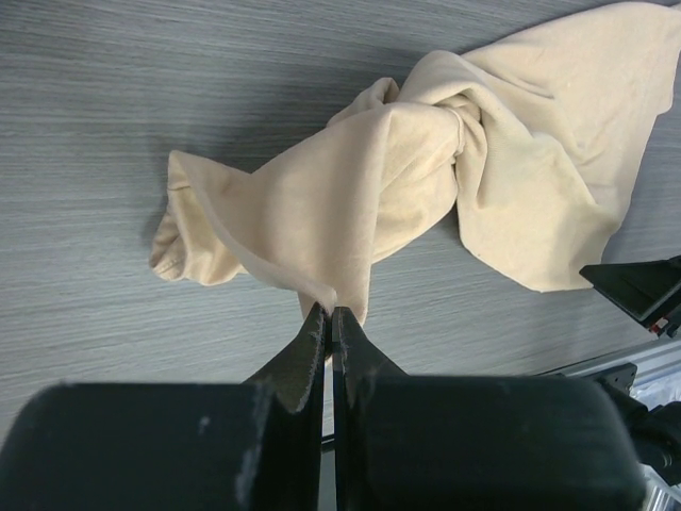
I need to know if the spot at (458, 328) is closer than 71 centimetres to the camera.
yes
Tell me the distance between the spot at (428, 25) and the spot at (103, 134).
24.3 centimetres
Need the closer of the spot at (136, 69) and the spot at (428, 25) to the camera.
the spot at (136, 69)
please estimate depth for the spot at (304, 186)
22.4 centimetres
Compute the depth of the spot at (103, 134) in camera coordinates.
24.7 centimetres
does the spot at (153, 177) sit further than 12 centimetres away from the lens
yes
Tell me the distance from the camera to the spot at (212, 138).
27.4 centimetres
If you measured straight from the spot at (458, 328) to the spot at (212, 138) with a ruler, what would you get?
30.3 centimetres
